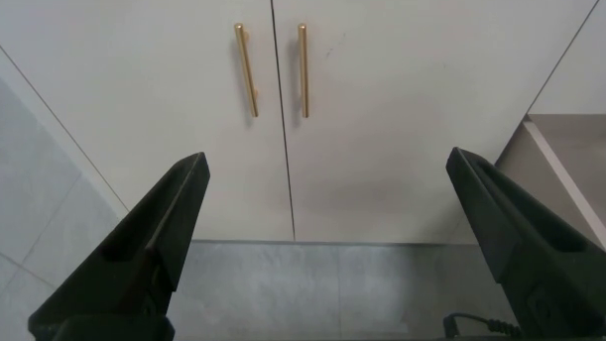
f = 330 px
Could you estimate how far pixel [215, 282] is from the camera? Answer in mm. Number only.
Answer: 871
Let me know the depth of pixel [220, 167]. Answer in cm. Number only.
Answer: 63.0
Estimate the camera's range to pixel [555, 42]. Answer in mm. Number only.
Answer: 432
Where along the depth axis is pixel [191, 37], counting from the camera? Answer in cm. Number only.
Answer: 43.0
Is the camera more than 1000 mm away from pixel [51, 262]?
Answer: Nope.
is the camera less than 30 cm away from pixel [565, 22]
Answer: Nope.
